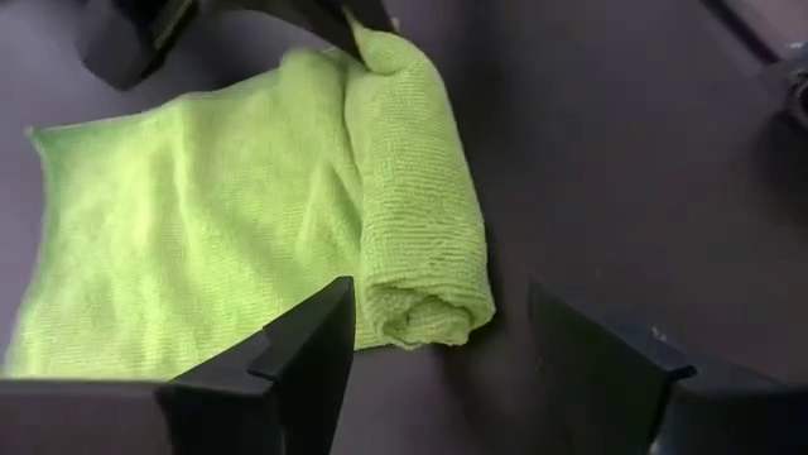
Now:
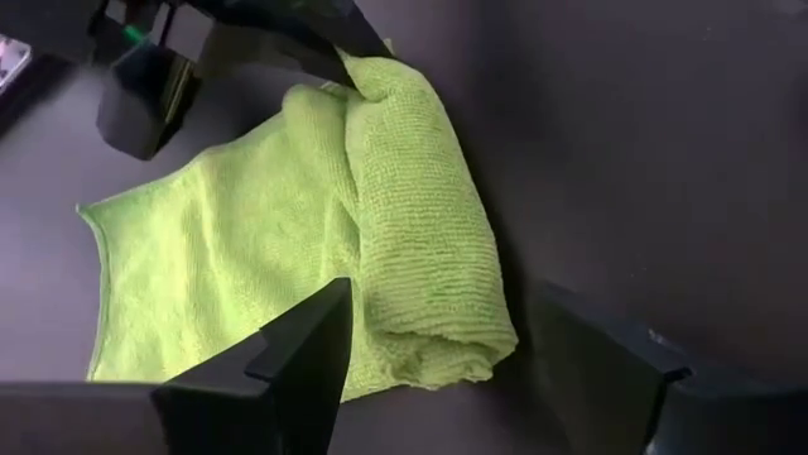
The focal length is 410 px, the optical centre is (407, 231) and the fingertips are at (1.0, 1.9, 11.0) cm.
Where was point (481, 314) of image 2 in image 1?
[473, 281]
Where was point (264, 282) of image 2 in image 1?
[240, 236]
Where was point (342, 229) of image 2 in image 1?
[331, 193]
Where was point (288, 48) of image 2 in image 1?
[300, 4]
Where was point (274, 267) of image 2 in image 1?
[252, 222]
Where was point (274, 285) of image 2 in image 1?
[250, 240]
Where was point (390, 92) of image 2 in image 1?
[401, 68]
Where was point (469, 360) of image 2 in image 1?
[455, 322]
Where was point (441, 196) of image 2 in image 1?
[444, 172]
